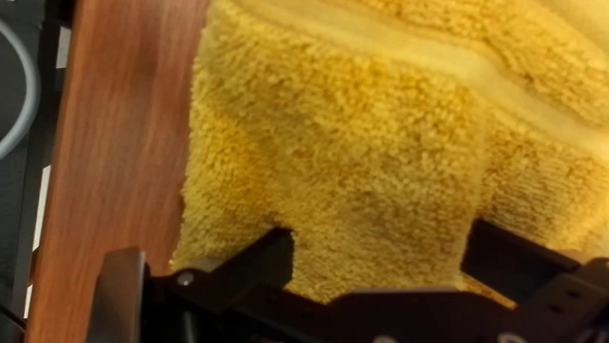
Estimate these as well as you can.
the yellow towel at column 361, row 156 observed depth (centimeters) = 12
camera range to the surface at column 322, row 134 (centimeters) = 12
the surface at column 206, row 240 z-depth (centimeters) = 13
